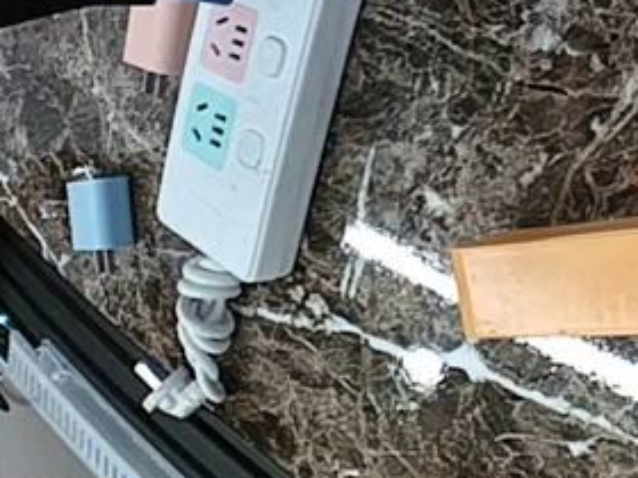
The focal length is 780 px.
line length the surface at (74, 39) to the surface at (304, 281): 25.4 cm
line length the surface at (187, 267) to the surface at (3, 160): 28.9 cm
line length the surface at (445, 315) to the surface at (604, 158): 9.6 cm
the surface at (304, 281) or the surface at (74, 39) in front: the surface at (304, 281)
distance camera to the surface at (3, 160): 59.2 cm
